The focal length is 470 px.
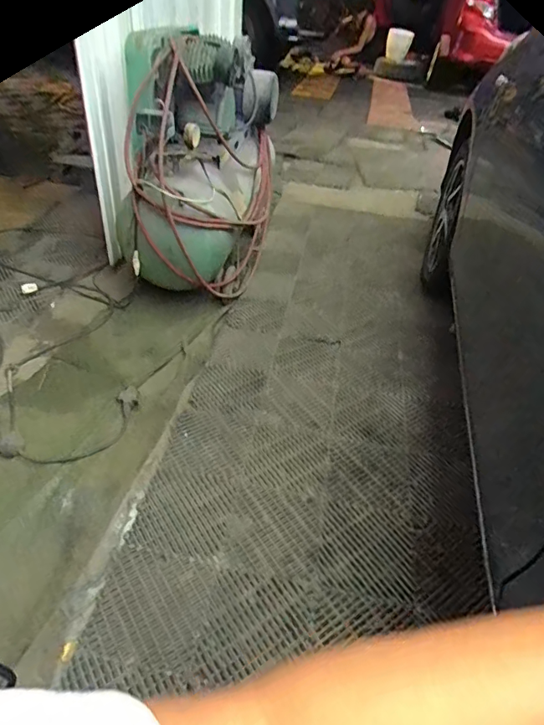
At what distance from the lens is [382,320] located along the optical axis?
1589 millimetres

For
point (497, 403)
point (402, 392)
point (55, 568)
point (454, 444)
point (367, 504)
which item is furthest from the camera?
point (402, 392)

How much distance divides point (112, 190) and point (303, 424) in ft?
2.89

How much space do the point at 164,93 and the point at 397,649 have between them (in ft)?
4.33

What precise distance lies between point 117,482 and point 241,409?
13.93 inches

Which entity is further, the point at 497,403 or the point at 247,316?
the point at 247,316

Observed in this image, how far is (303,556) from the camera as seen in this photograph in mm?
983

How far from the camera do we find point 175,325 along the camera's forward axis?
4.937ft

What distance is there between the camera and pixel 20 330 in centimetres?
141.0

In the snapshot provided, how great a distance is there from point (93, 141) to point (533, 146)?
1194 millimetres

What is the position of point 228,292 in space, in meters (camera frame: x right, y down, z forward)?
(-0.144, -0.230, 1.541)

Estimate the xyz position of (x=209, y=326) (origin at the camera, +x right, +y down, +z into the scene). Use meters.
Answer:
(-0.198, -0.113, 1.489)

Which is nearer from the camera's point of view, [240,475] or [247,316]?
[240,475]

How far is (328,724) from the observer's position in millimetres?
227

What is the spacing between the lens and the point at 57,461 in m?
1.09

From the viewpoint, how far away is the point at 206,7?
1.93 metres

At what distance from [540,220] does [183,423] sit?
1153 mm

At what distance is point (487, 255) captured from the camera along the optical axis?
1351 millimetres

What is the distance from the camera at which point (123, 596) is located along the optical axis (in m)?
0.89

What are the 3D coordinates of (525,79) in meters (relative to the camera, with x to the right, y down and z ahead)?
(0.644, -0.720, 1.192)

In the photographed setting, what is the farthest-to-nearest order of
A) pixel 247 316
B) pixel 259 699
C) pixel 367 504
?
pixel 247 316, pixel 367 504, pixel 259 699

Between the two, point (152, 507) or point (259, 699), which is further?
point (152, 507)

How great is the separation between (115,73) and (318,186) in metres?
1.37
